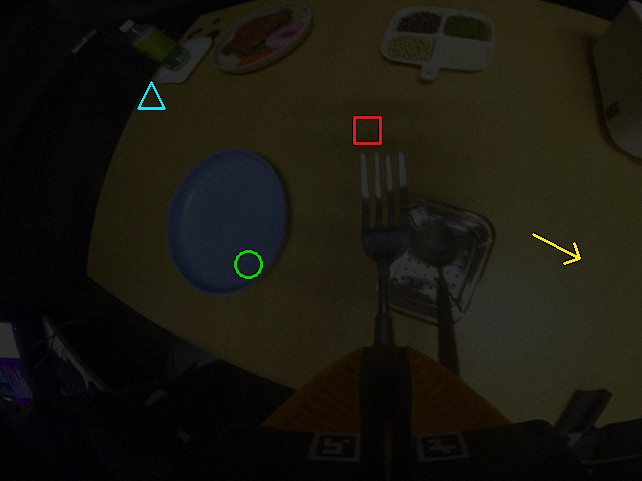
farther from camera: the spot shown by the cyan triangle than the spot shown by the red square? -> Yes
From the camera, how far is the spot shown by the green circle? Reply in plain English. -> Maybe 39.7 cm.
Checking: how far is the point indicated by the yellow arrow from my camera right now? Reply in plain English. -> 24.2 cm or so.
